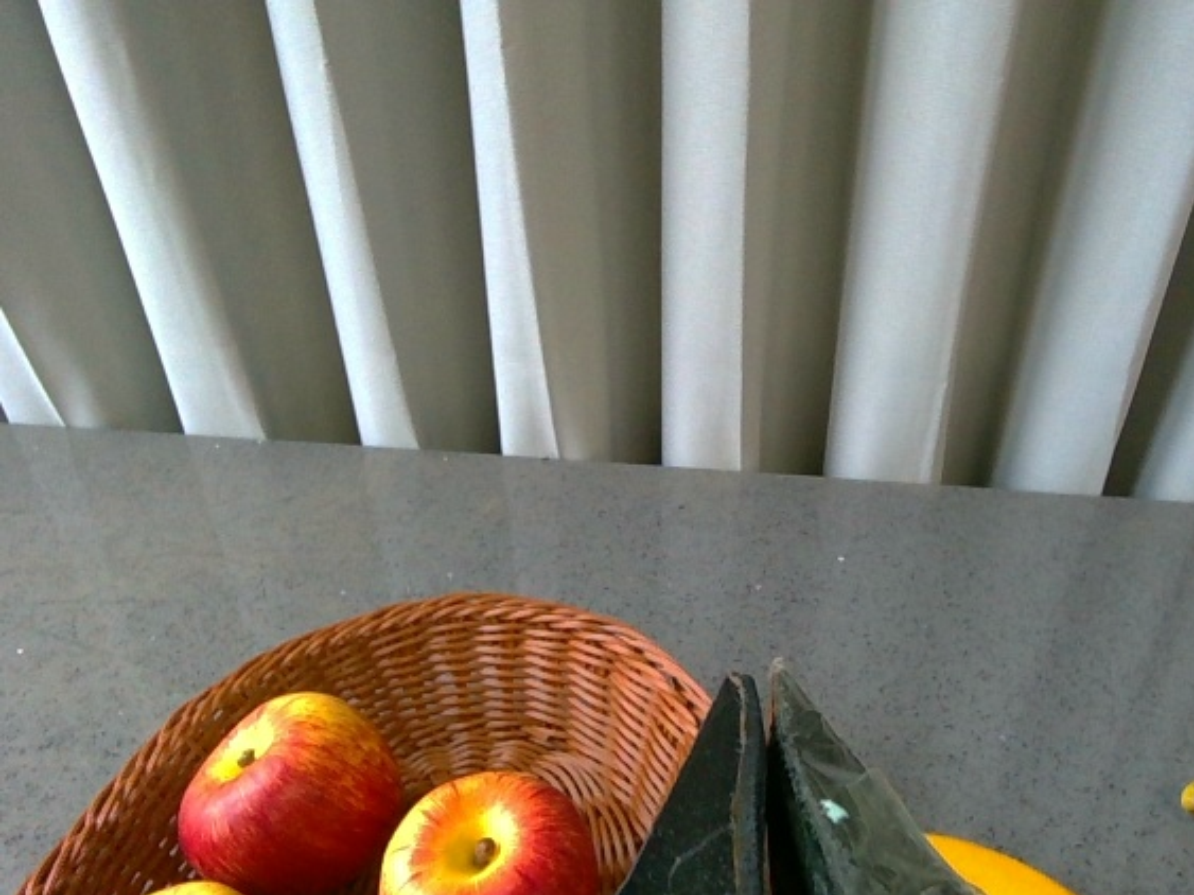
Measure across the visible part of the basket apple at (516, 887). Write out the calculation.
Physical size ≈ 7.0 cm
Opposite edges: (380, 887), (599, 887)
Size in the image = 599 − 380 = 219 px
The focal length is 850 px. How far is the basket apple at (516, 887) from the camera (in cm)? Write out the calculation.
Depth = focal length × physical size / size in the image = 850 × 7.0 / 219 = 27.2 cm
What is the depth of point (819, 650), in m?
0.483
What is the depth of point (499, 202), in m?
0.554
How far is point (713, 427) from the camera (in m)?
0.636
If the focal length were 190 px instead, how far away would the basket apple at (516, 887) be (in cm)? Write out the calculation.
Depth = focal length × physical size / size in the image = 190 × 7.0 / 219 = 6.1 cm
